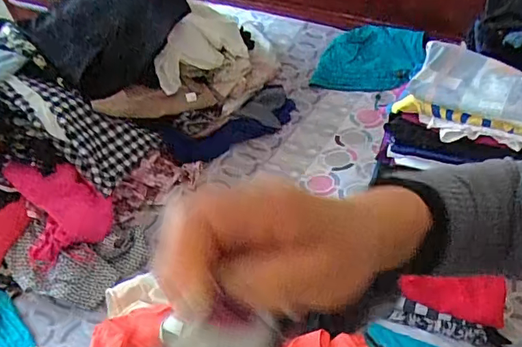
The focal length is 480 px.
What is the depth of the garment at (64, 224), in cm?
107.3
